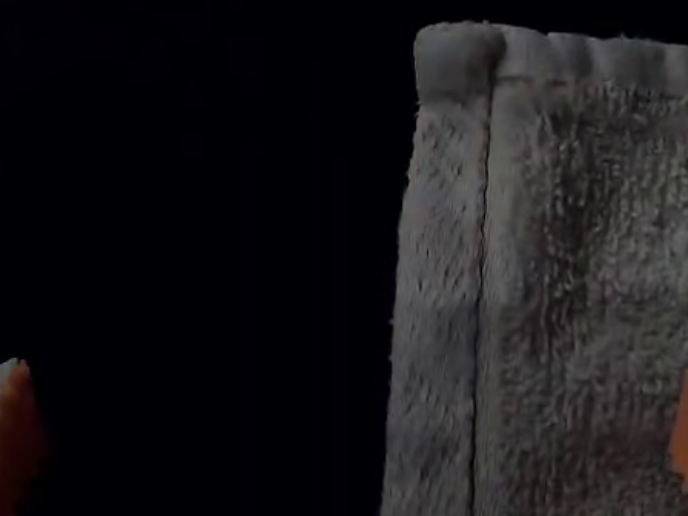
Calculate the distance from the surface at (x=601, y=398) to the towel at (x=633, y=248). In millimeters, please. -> 23 mm
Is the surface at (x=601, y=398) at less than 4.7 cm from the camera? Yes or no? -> no
